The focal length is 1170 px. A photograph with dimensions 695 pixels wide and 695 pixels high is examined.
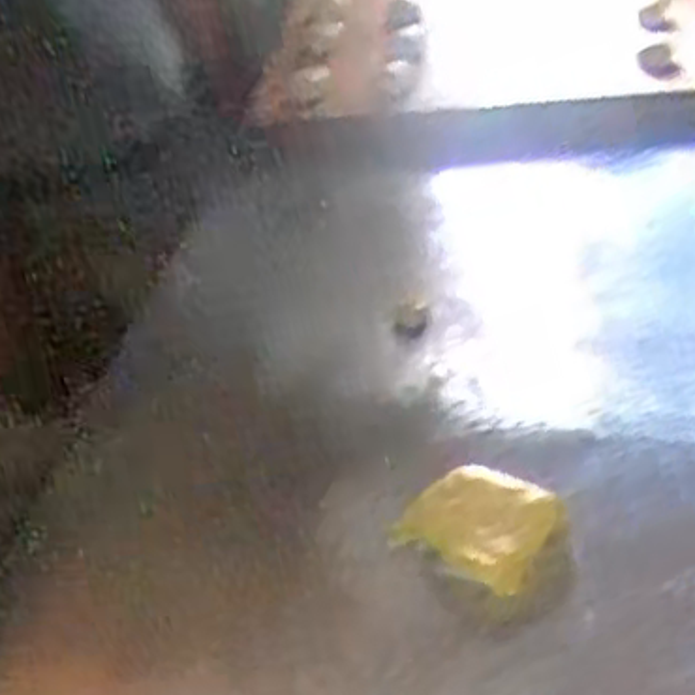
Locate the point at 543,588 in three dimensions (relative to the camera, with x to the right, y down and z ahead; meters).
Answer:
(0.139, 0.170, 0.805)

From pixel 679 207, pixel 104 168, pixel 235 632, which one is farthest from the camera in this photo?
pixel 679 207

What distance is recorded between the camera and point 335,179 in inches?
47.56

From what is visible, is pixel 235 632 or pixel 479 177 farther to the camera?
pixel 479 177

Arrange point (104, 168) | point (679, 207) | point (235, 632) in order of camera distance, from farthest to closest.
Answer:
point (679, 207) > point (104, 168) > point (235, 632)

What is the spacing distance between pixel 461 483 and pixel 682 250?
0.450 metres

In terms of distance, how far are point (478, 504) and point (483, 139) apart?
0.595 m

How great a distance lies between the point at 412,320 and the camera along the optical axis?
3.600ft

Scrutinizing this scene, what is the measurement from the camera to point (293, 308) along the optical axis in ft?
3.401

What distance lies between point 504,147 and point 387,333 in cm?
39.2

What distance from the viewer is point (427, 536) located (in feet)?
2.762

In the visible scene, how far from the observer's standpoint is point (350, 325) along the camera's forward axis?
1065mm

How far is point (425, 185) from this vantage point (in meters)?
1.347

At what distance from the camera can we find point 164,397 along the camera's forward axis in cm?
89.4

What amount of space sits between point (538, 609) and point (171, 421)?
31.4 centimetres

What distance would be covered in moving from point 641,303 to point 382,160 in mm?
316

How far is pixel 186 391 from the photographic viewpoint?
2.952ft

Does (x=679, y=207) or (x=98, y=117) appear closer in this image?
(x=98, y=117)

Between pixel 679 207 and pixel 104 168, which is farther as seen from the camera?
pixel 679 207

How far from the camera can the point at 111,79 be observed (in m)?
0.880

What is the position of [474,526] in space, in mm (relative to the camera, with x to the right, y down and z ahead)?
(93, 131, 843)

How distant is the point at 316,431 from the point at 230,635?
7.92 inches

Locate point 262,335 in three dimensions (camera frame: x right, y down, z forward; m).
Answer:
(-0.073, -0.009, 1.046)
